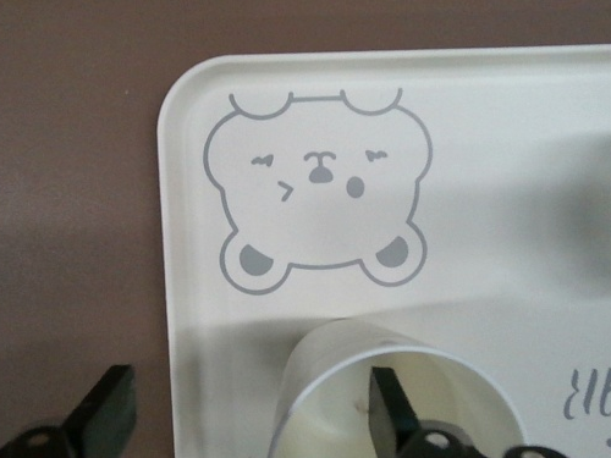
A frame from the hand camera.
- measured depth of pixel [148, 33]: 20.9 cm
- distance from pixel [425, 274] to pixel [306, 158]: 7.7 cm
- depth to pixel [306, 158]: 21.4 cm
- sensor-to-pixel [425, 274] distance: 22.1 cm
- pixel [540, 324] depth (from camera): 22.8 cm
